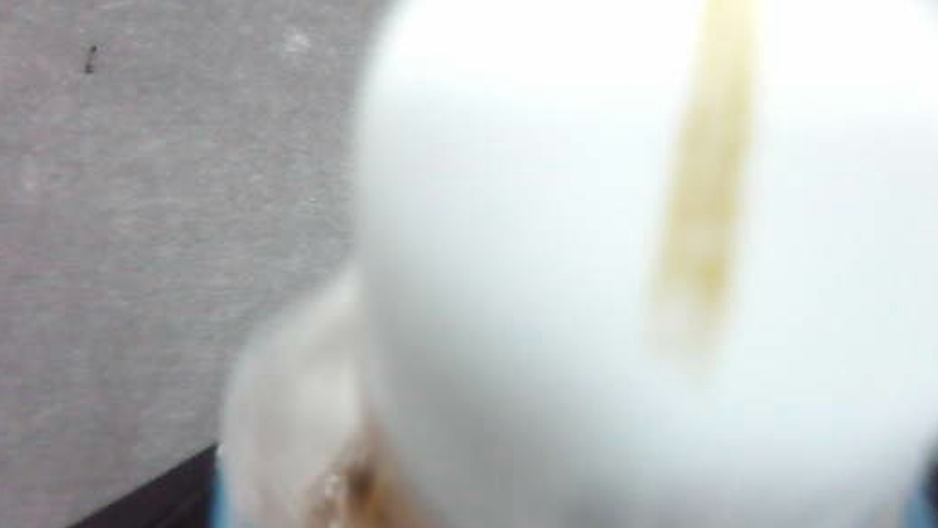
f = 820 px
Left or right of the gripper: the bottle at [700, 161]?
Right

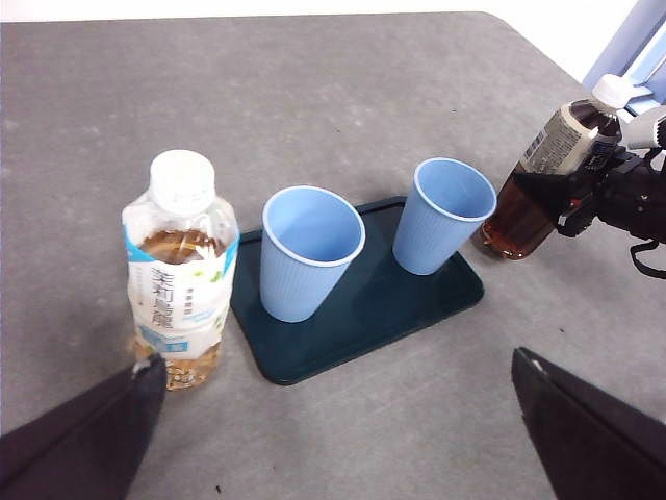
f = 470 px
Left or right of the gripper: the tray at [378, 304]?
Right

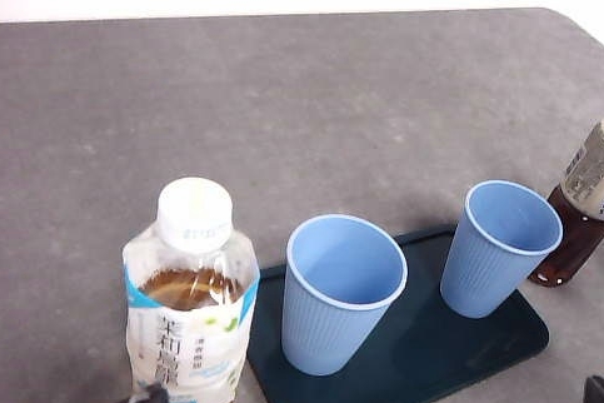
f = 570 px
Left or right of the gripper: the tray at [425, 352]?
Right

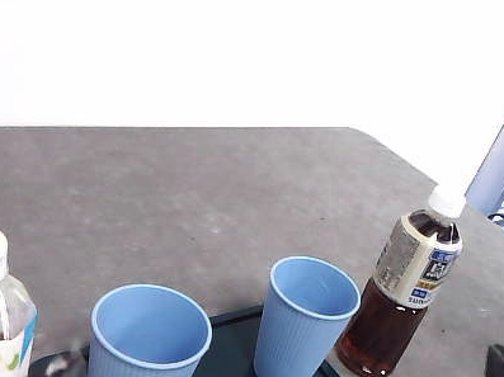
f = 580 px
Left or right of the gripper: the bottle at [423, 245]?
Right

